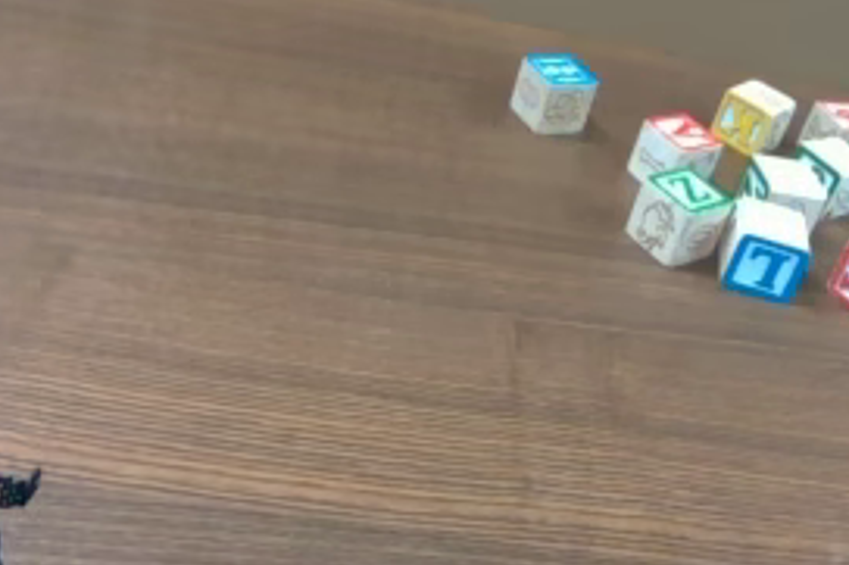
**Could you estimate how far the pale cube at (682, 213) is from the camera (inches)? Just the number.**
16.9

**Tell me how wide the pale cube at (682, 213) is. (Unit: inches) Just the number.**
1.6

